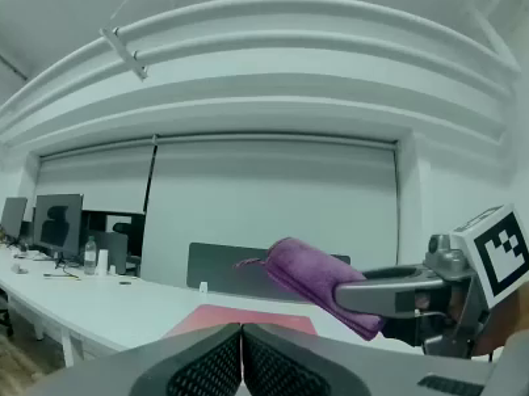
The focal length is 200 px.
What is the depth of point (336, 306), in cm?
18.0
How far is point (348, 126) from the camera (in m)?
1.078
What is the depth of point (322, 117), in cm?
104.7
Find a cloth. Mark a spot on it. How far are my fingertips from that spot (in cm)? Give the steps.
Where the fingertips would meet: at (252, 319), depth ≈ 11.0 cm
Cloth: at (298, 268), depth ≈ 19.8 cm
Ahead = object depth − fingertip depth = 19.8 − 11.0 = 8.8 cm
Right of the fingertips ≈ 5.4 cm
Down from the fingertips ≈ -1.2 cm
Straight-line distance = √(ahead² + right² + down²) = √(8.8² + 5.4² + (-1.2)²) = 10.4 cm
